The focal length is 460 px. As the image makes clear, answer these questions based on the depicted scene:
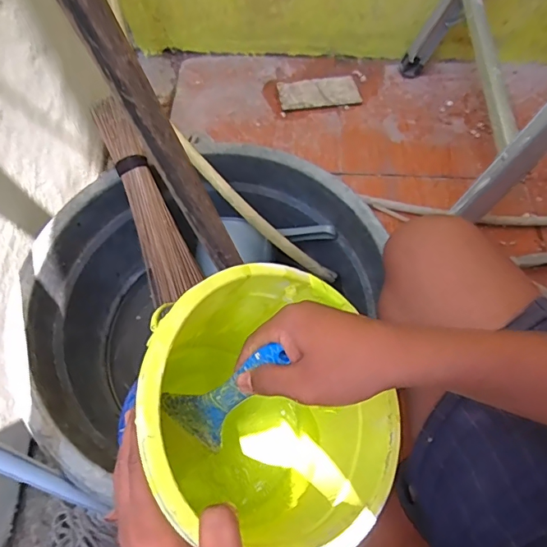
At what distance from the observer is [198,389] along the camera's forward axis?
1.762ft

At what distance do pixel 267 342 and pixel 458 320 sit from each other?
0.699 feet

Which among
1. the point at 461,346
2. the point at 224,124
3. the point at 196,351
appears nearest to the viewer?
the point at 461,346

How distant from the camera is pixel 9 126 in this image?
2.149 ft

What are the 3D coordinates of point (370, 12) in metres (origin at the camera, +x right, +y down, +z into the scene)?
(0.245, -0.661, 1.164)

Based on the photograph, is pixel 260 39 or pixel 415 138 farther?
pixel 260 39

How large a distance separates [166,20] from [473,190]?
2.905 feet

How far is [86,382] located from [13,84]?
1.477 feet

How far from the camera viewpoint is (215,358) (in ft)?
1.790

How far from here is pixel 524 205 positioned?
1016 mm

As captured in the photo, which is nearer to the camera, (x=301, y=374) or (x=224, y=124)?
(x=301, y=374)

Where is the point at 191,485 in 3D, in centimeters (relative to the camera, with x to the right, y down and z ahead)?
(-8.5, 22.0, 47.6)

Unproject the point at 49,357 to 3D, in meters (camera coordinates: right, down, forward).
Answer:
(-0.302, 0.114, 0.620)

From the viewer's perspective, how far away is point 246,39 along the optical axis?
1230mm

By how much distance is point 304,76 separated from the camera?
1.230 meters

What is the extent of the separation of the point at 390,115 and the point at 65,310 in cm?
88.7

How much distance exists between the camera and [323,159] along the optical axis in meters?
1.056

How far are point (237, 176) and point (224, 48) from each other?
0.652m

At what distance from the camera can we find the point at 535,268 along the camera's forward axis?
0.894 metres

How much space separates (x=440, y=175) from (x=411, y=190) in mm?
112

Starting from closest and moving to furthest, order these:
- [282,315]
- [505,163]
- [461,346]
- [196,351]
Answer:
1. [461,346]
2. [282,315]
3. [196,351]
4. [505,163]

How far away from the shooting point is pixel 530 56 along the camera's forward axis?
1.300 meters

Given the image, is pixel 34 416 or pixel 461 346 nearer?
pixel 461 346
